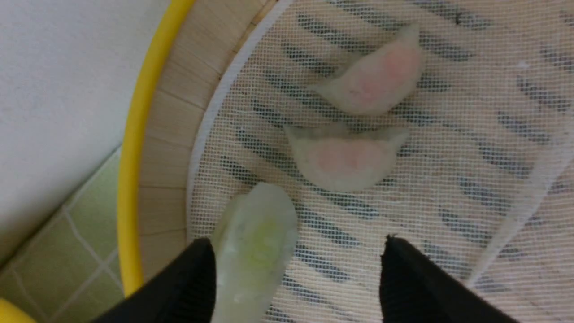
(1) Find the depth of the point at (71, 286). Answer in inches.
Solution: about 8.1 inches
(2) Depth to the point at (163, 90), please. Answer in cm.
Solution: about 14.2 centimeters
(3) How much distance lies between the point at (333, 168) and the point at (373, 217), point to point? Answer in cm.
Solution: about 2.1 centimeters
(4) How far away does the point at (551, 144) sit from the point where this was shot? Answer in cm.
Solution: about 13.1 centimeters
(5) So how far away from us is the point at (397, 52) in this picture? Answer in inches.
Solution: about 5.6 inches
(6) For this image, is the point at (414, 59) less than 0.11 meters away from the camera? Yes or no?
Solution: no
